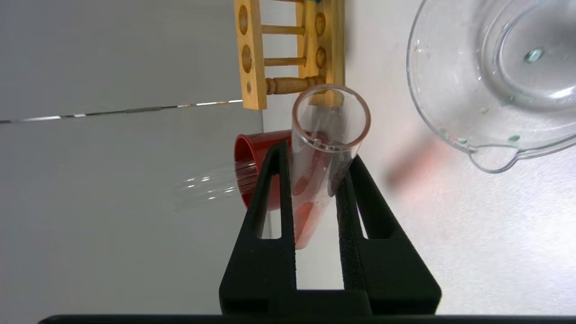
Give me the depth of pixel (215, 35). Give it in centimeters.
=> I'd estimate 41.4 cm.
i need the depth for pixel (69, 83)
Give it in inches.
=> Roughly 13.7 in from the viewpoint.
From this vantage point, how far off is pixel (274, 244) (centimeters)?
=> Somewhere near 8.1 cm.
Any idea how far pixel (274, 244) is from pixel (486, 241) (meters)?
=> Close to 0.156 m.
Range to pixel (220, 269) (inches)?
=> It's roughly 19.9 in from the lens.
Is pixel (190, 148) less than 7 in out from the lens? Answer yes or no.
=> no
